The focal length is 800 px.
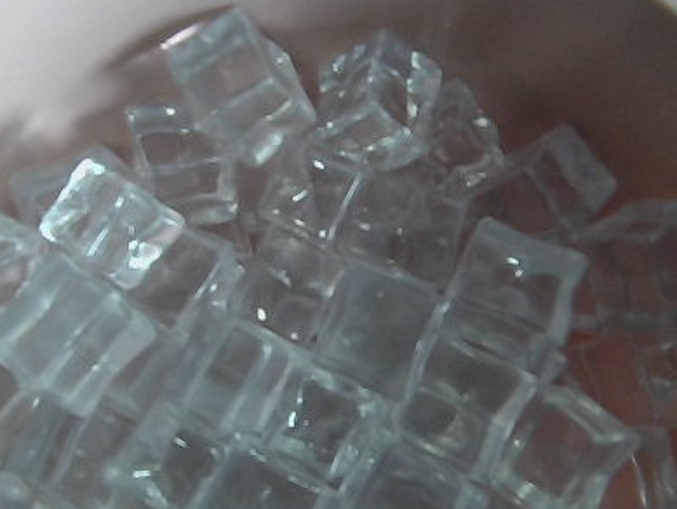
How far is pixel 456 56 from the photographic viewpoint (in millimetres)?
179

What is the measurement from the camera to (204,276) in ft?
0.55

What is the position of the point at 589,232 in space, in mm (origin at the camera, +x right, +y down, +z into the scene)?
(54, -5, 175)

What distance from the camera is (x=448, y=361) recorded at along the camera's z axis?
0.17 metres

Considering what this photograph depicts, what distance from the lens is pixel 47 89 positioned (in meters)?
0.16

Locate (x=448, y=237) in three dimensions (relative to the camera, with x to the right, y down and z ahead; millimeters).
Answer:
(23, -4, 173)

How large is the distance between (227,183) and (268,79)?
0.077ft

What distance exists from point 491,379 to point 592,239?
37mm

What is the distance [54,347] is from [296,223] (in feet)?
0.18

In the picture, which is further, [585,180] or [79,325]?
[585,180]

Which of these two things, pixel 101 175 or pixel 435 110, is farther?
pixel 435 110

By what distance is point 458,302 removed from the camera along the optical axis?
17.0cm

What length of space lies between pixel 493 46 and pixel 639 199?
0.154 feet

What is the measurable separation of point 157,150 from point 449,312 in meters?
0.07

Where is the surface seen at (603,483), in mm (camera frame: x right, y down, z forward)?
(58, 50, 176)

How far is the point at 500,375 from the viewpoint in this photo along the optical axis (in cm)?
16.9

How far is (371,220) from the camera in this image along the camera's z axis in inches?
6.77

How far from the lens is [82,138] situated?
0.18 m

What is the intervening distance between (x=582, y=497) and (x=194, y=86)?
121mm

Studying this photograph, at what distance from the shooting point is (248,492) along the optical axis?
164 millimetres
